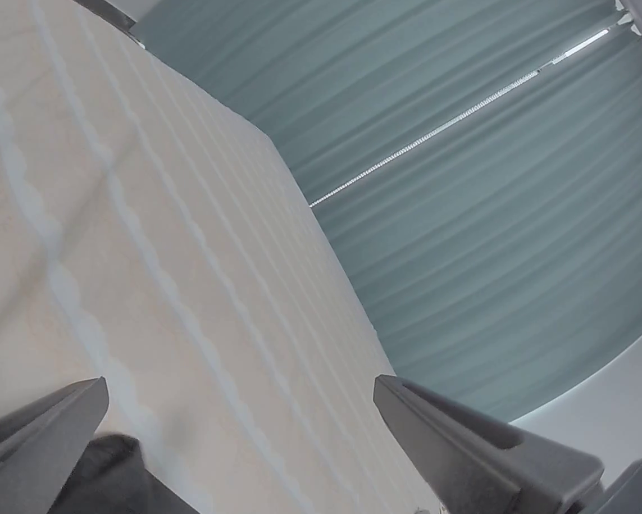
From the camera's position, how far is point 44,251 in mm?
103

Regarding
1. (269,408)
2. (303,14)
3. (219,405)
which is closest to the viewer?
(219,405)

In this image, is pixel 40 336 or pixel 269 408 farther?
pixel 269 408

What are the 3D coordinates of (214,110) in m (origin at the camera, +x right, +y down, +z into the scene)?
(-0.222, -0.326, 0.567)

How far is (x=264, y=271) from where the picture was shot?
0.38 metres

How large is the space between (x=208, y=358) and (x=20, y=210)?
156 millimetres

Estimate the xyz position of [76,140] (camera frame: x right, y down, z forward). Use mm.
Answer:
(-172, -86, 150)

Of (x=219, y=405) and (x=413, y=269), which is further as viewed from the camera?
(x=413, y=269)

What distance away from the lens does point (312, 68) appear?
1334 millimetres

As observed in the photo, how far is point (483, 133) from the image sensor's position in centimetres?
130.4

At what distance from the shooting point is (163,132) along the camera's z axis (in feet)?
0.95

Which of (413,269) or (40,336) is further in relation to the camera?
(413,269)

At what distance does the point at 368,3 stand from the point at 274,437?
5.918 ft

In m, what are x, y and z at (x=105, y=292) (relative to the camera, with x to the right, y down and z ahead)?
(-0.118, 0.022, 0.132)

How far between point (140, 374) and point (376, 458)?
1.555ft

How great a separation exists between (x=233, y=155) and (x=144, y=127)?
27.0 centimetres

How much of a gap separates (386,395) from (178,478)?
0.402 ft

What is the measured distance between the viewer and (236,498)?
15.1 cm

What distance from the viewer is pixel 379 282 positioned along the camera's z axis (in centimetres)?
148.4

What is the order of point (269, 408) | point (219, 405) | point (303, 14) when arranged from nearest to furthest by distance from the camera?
1. point (219, 405)
2. point (269, 408)
3. point (303, 14)

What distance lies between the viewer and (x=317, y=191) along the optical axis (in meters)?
1.43

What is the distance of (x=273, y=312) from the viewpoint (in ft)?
1.13

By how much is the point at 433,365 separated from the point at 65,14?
184.9 centimetres
